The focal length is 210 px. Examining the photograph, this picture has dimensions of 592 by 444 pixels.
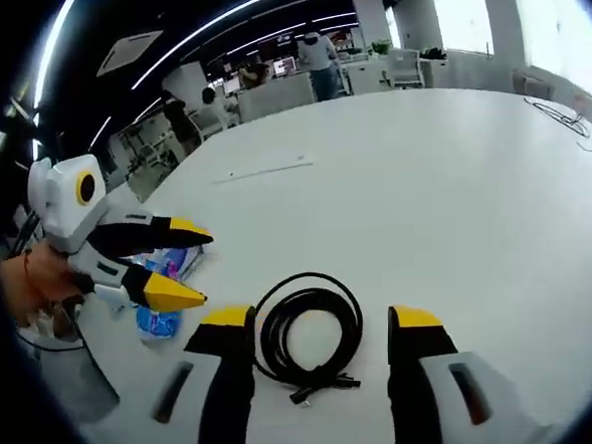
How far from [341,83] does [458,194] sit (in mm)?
2895

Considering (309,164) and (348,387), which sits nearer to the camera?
(348,387)

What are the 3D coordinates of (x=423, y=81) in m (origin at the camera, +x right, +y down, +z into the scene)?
(1.734, -1.963, 2.077)

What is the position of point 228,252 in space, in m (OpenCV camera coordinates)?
(-0.108, 0.049, 0.326)

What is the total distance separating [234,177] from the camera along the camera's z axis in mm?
528

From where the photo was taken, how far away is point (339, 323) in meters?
0.191

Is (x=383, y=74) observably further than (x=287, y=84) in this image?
Yes

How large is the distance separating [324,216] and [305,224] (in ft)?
0.100

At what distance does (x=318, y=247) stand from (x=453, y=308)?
18.1cm

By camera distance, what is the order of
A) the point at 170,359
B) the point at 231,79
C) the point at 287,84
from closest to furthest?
1. the point at 170,359
2. the point at 287,84
3. the point at 231,79

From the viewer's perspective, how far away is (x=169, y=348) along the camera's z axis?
22.5 centimetres

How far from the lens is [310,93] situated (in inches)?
38.57

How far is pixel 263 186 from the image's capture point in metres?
0.440

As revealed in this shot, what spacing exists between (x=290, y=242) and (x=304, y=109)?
2.464 ft

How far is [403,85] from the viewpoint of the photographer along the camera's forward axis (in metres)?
2.232

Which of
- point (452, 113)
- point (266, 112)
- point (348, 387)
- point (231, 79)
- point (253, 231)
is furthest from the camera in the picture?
point (231, 79)

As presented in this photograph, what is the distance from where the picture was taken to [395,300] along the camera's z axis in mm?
187

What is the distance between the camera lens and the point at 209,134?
8.850ft

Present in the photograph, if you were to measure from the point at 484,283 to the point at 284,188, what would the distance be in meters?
0.360

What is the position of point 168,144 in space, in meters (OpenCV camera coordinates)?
(-2.842, -1.650, 3.819)

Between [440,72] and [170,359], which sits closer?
[170,359]

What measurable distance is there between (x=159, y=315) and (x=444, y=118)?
0.775 m

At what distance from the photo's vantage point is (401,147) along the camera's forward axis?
1.251 feet
